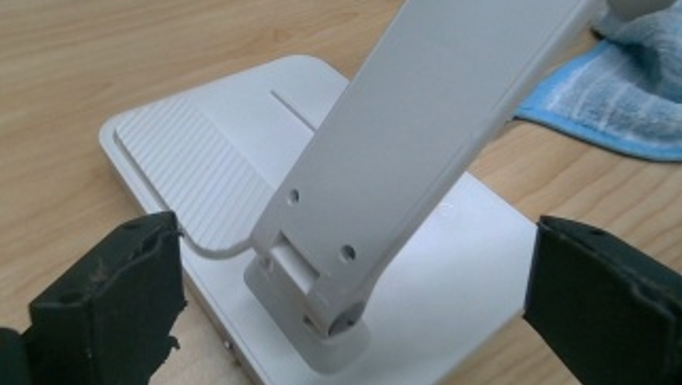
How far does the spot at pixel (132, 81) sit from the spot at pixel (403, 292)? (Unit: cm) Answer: about 18.7 cm
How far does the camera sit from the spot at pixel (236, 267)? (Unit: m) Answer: about 0.157 m
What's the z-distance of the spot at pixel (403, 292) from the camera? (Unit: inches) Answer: about 6.2 in
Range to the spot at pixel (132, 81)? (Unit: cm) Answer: about 24.6 cm
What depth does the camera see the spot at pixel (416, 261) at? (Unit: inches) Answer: about 6.6 in
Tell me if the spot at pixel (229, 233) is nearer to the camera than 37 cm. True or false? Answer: true
